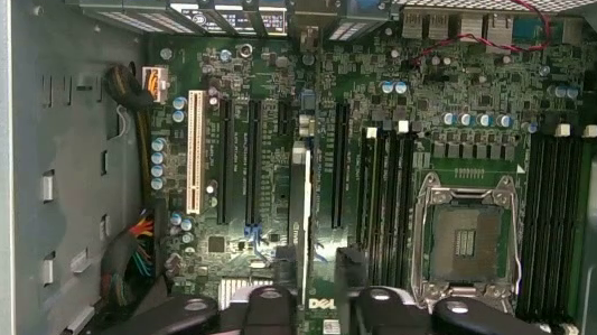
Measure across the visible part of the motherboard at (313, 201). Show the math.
True size ≈ 30.0 cm
Opposite edges: (167, 215), (579, 177)
Apparent size = √((579 − 167)² + (215 − 177)²) = 414 px
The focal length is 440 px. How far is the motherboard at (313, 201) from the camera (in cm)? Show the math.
Depth = focal length × true size / apparent size = 440 × 30.0 / 414 = 31.9 cm
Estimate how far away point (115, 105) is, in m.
0.270
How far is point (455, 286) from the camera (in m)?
0.325
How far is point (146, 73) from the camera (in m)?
0.286
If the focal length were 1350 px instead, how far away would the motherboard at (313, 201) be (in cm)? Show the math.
Depth = focal length × true size / apparent size = 1350 × 30.0 / 414 = 97.8 cm
